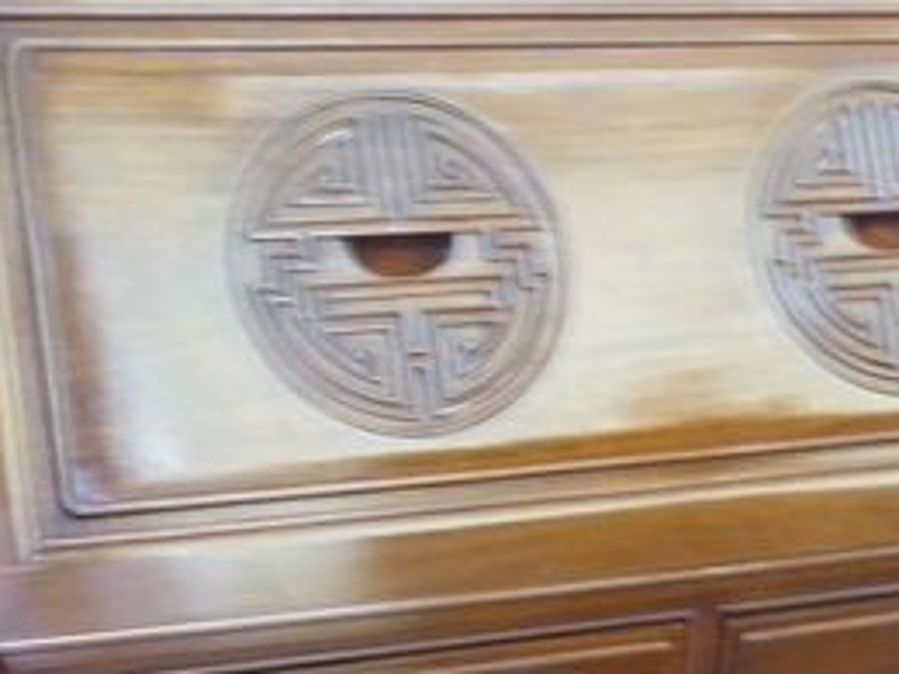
In this image, is the carved circular medallion at [395, 264] narrower than 0.4 m? Answer yes or no.
Yes

